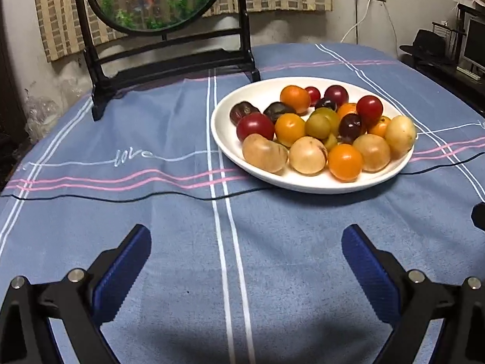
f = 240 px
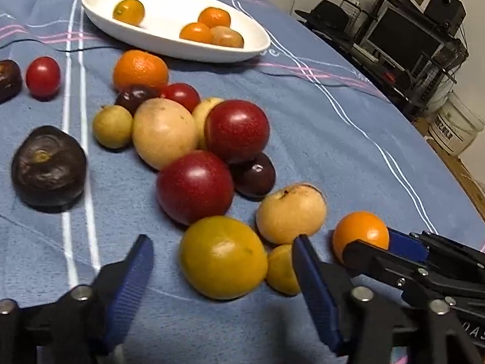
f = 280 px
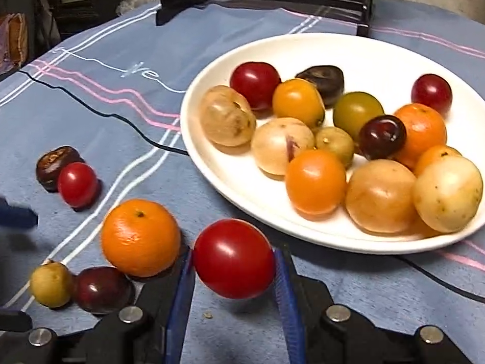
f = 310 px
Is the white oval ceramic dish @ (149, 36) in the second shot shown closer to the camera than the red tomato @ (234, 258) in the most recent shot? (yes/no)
No
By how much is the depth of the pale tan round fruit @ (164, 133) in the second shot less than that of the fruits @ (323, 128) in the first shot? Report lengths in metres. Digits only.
0.084
